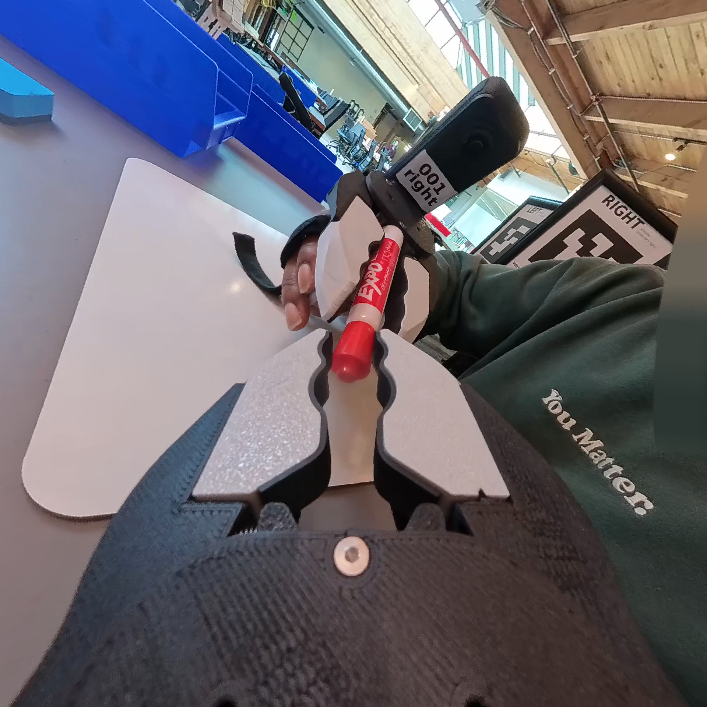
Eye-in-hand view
Question: How far from the camera would you say the point at (678, 142) is?
[1] 369.9 centimetres
[2] 181.4 centimetres
Answer: 1

Question: At what distance from the camera does the point at (310, 344) appear?
[1] 6.1 centimetres
[2] 21.4 centimetres
[3] 11.5 centimetres
[4] 3.3 centimetres
Answer: 3

Question: What is the depth value of the point at (130, 37)?
[1] 19.1 centimetres
[2] 39.1 centimetres
[3] 27.3 centimetres
Answer: 3

Question: depth from camera for the point at (75, 61)
[1] 77.7 centimetres
[2] 28.5 centimetres
[3] 47.0 centimetres
Answer: 2

Question: Is the point at (620, 387) more than 50 centimetres from where the picture was taken?
[1] No
[2] Yes
Answer: 1

Question: Which object has the greater depth, the point at (234, 468) or the point at (705, 637)?
[1] the point at (705, 637)
[2] the point at (234, 468)
Answer: 1

